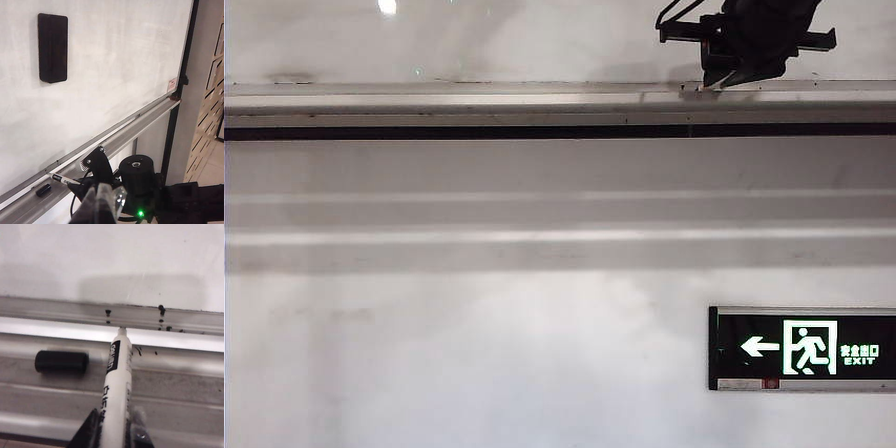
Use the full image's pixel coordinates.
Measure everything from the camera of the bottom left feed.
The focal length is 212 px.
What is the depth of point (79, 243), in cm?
12.1
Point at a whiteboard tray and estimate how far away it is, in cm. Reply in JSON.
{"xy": [213, 378], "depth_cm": 14.4}
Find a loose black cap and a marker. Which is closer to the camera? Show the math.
Loose black cap: pixel (62, 362), depth ≈ 14.3 cm
Marker: pixel (114, 392), depth ≈ 10.4 cm
Compare the depths: 10.4 < 14.3
Answer: marker
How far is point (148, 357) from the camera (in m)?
0.15
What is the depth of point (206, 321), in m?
0.14
